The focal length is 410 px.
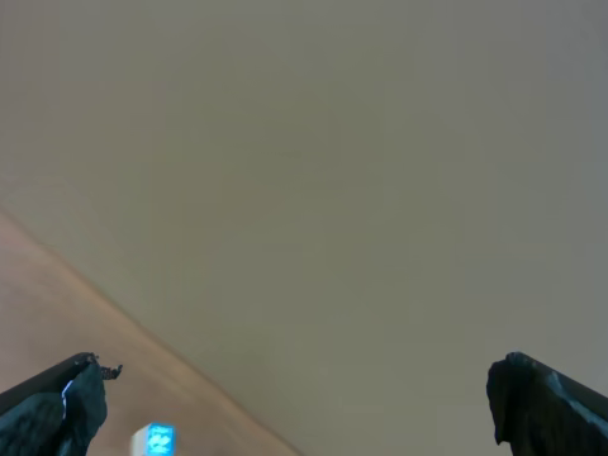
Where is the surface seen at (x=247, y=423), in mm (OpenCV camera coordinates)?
(-77, 267, 559)

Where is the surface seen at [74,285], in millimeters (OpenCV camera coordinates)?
(-271, 68, 482)

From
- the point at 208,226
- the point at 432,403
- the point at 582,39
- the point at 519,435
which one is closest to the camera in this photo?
the point at 519,435

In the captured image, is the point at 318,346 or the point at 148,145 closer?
the point at 148,145

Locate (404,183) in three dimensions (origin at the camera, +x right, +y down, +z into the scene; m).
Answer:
(0.088, -0.039, 0.360)

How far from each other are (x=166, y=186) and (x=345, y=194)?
0.17 meters

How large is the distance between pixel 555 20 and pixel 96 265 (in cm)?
48.5

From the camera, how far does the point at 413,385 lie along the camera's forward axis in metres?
0.48

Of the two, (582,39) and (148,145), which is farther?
(148,145)

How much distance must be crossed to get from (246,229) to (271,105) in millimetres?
127

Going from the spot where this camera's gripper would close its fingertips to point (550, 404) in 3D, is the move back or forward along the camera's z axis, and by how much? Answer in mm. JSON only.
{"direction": "back", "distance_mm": 19}

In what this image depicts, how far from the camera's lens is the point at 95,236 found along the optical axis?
0.44 meters

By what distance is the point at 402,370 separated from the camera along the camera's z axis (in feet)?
1.56

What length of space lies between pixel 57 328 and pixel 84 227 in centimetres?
11.6

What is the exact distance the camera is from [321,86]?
329 mm

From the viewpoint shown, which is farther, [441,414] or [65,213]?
[441,414]

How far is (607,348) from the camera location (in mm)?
417

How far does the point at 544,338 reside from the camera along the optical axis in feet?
1.38

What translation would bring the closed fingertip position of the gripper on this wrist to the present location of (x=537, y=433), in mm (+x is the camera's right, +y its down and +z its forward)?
(47, 7, -14)

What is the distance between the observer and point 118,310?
49.4cm

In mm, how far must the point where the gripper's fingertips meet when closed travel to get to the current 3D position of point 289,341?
395

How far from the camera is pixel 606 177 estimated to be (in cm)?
33.1

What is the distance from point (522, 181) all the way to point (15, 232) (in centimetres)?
52.0

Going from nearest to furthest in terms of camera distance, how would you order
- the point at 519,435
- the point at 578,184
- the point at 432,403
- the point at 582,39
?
the point at 519,435, the point at 582,39, the point at 578,184, the point at 432,403

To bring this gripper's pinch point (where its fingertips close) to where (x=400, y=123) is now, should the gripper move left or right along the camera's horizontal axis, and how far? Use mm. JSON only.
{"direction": "right", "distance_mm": 80}

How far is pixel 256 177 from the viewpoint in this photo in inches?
14.92

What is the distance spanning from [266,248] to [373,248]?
0.348 feet
